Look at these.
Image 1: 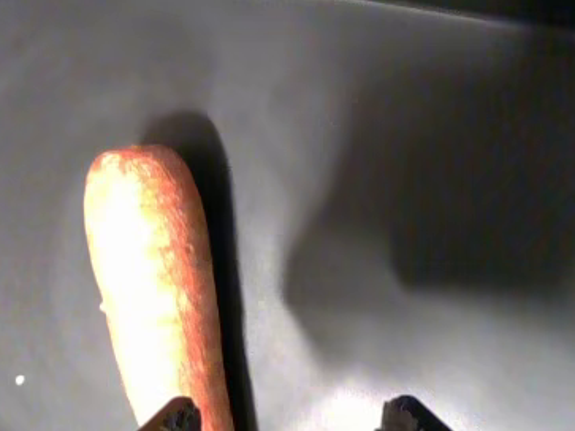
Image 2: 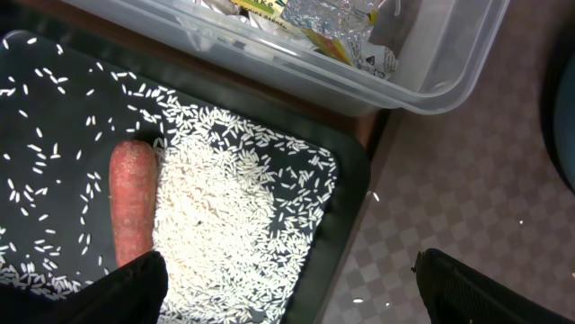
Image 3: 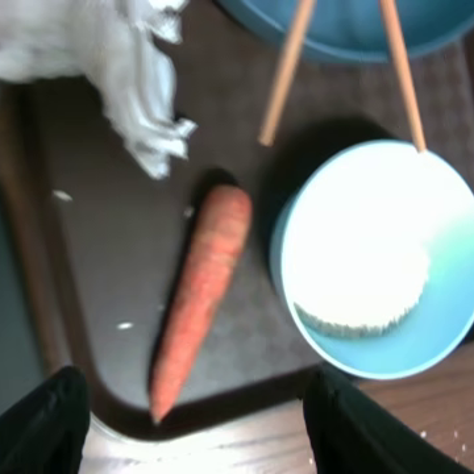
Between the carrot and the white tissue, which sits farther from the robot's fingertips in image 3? The white tissue.
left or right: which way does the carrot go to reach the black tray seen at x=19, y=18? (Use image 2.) Left.
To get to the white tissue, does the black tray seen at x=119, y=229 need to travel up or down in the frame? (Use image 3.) Up.
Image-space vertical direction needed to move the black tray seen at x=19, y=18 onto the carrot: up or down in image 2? Down.
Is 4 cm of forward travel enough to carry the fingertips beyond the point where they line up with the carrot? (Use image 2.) No.
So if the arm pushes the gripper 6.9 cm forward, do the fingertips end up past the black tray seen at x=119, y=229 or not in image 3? No.
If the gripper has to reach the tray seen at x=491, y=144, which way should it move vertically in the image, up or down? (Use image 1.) Up.
